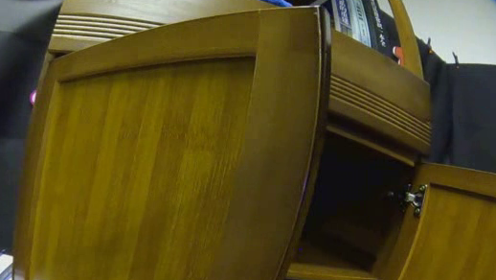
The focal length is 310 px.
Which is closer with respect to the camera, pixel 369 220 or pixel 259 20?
pixel 259 20

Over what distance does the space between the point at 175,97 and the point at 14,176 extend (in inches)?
22.48

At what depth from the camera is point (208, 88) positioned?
164 mm

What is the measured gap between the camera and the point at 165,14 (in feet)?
1.058

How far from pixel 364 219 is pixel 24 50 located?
0.819 meters

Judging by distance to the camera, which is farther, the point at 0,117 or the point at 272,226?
the point at 0,117

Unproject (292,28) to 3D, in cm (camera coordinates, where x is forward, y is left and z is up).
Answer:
(13.4, -2.5, 5.8)

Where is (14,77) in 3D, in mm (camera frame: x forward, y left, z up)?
(533, 491, 196)

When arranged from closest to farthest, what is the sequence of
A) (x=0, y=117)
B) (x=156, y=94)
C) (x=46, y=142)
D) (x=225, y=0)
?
1. (x=156, y=94)
2. (x=46, y=142)
3. (x=225, y=0)
4. (x=0, y=117)

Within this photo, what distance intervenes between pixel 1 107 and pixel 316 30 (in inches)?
26.42

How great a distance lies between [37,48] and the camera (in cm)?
57.9

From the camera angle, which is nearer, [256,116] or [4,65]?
[256,116]

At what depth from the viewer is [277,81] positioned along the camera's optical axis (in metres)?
0.135

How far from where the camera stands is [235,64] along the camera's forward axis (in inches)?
6.10

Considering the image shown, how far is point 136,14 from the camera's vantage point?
0.310m

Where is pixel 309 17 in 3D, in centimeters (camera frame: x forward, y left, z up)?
(13.1, -3.4, 6.4)

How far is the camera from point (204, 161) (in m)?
0.156

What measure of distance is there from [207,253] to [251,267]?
1.14 inches

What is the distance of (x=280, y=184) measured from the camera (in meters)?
0.125

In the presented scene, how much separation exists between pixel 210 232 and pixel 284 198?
4.6 cm

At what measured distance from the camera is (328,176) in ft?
2.203

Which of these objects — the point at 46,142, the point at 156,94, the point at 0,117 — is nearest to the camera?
the point at 156,94
